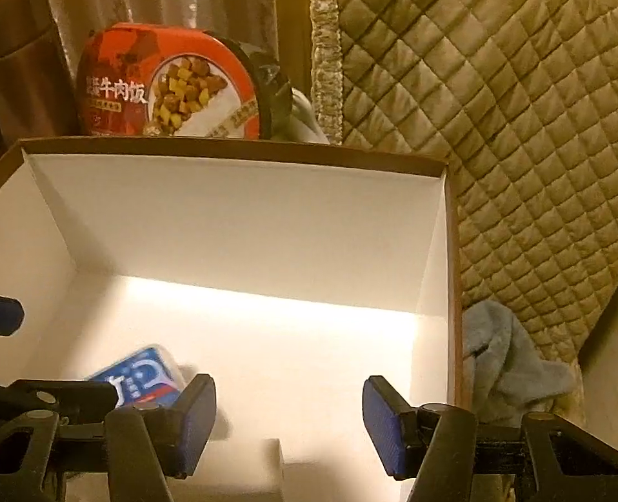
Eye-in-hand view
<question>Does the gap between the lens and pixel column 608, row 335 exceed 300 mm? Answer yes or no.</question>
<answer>yes</answer>
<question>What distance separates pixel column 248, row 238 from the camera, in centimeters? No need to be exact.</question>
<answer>27 cm</answer>
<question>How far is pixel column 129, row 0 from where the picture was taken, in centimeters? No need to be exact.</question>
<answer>111 cm</answer>
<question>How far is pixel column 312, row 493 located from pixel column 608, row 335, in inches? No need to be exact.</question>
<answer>25 in</answer>
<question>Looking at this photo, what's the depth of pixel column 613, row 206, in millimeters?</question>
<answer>457 mm</answer>
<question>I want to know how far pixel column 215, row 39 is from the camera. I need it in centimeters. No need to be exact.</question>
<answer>32 cm</answer>
